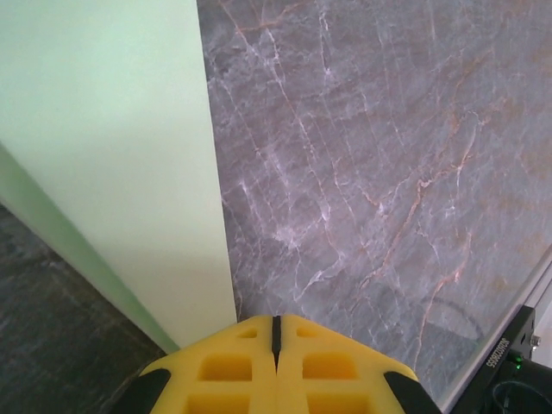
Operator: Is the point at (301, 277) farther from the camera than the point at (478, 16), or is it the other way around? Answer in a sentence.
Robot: From the camera's viewpoint, the farther of the point at (301, 277) and the point at (478, 16) is the point at (478, 16).
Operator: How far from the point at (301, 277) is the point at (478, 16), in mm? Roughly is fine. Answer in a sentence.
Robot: The distance separating the point at (478, 16) and the point at (301, 277) is roughly 180 mm.
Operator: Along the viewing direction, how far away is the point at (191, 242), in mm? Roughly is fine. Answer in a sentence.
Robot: Along the camera's viewing axis, the point at (191, 242) is 81 mm out.
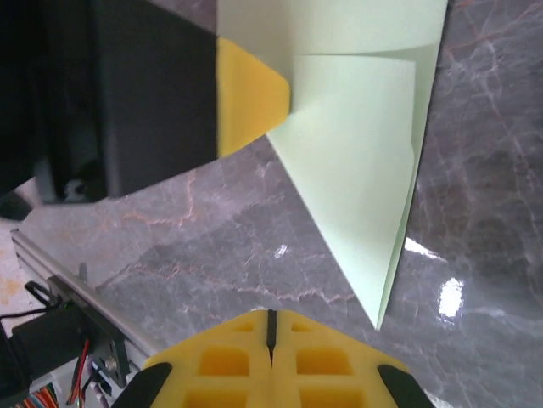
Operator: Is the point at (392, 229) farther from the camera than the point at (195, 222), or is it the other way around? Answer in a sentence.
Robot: From the camera's viewpoint, the farther of the point at (392, 229) and the point at (195, 222) is the point at (195, 222).
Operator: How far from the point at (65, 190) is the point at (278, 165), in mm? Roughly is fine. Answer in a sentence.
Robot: The distance separating the point at (278, 165) and the point at (65, 190) is roughly 79 mm.
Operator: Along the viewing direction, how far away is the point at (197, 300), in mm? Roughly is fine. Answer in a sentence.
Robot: Along the camera's viewing axis, the point at (197, 300) is 216 mm out.
